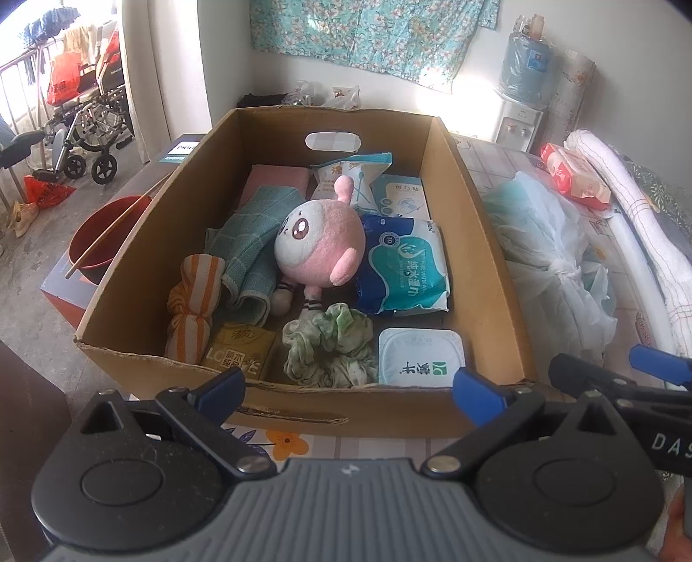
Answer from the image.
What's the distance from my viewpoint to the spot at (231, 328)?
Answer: 27.5 cm.
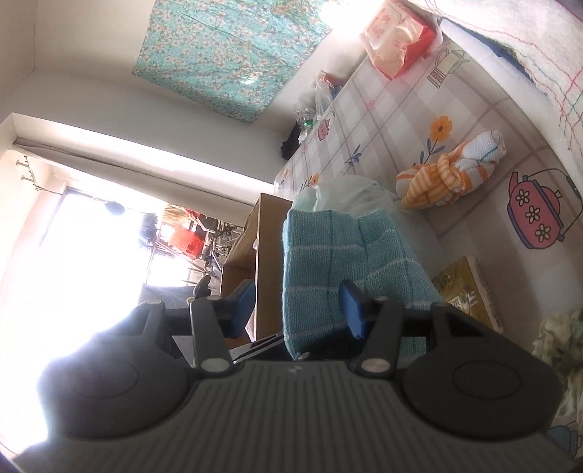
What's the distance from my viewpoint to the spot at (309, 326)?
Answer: 12.1 cm.
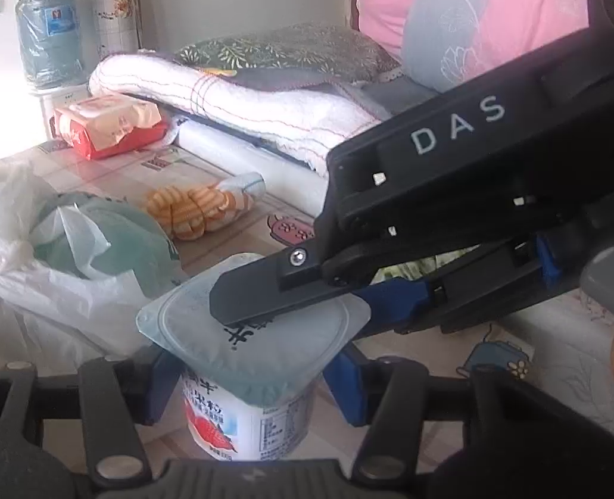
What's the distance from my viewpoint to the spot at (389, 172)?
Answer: 8.6 cm.
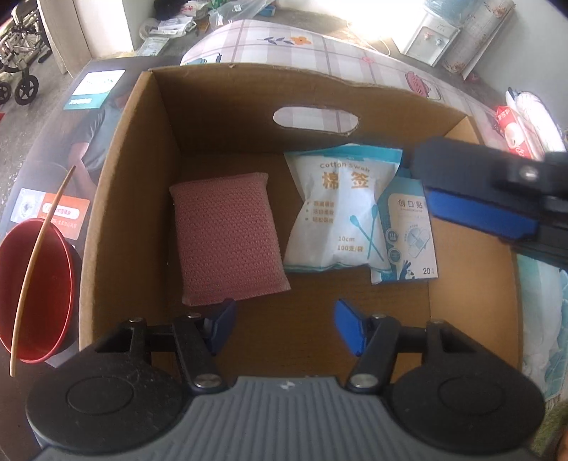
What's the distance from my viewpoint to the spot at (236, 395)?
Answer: 5.4 cm.
